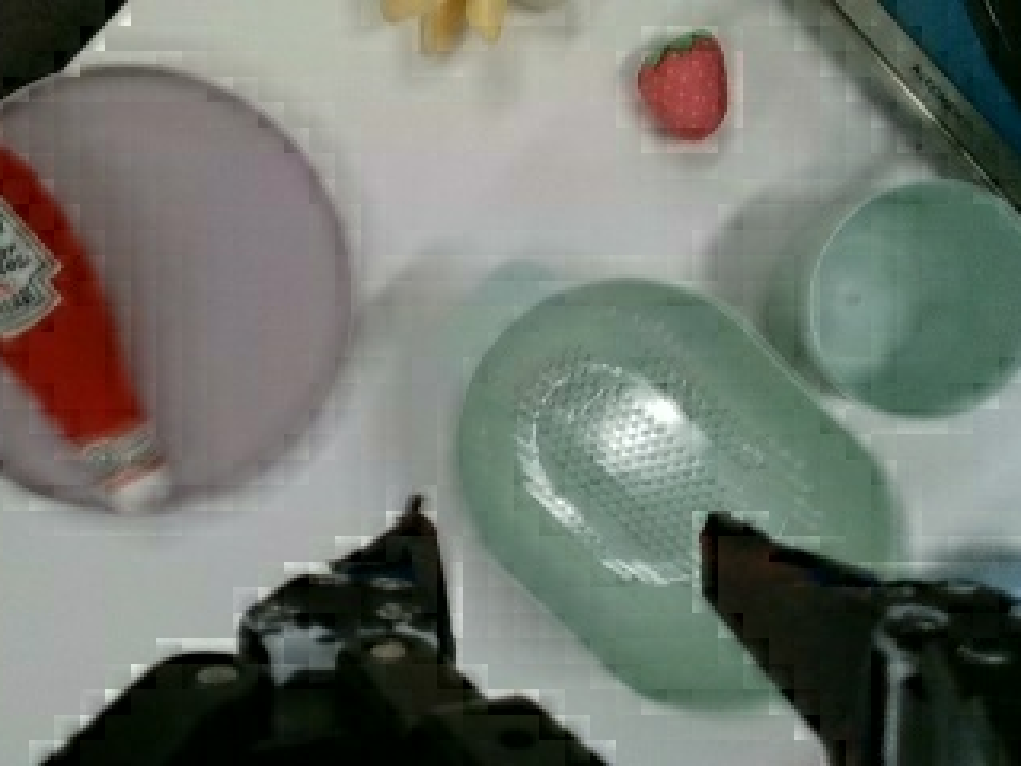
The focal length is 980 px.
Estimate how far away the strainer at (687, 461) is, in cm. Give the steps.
Actual size ≈ 18.7 cm
Edges: (544, 605), (781, 368)
Apparent size = √((781 − 544)² + (605 − 368)²) = 335 px
Distance from the camera = focal length × actual size ÷ apparent size = 980 × 18.7 ÷ 335 = 54.7 cm
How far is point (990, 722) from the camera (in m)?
0.092
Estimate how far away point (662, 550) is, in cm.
57.0
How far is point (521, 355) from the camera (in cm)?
56.1
